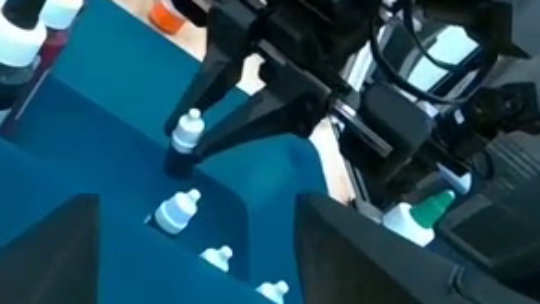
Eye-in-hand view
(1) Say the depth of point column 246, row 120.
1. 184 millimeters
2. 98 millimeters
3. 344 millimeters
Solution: 3. 344 millimeters
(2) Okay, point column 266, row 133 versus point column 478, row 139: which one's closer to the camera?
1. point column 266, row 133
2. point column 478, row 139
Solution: 1. point column 266, row 133
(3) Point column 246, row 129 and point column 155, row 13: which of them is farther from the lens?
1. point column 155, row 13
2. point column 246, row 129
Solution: 1. point column 155, row 13
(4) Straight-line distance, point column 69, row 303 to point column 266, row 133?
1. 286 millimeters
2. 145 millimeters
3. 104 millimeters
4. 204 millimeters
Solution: 1. 286 millimeters
